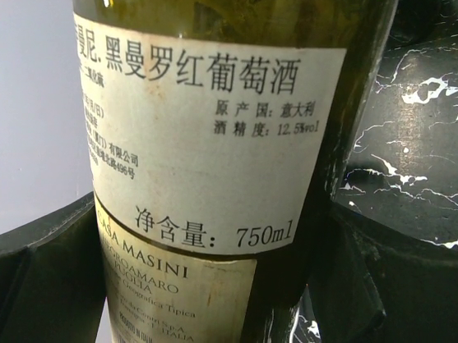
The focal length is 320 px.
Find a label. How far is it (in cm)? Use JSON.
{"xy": [205, 130], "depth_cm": 5.8}
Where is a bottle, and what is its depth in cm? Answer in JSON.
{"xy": [229, 60], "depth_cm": 5.3}
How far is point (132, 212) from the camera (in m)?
0.073
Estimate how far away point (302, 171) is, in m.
0.068
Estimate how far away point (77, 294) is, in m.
0.095
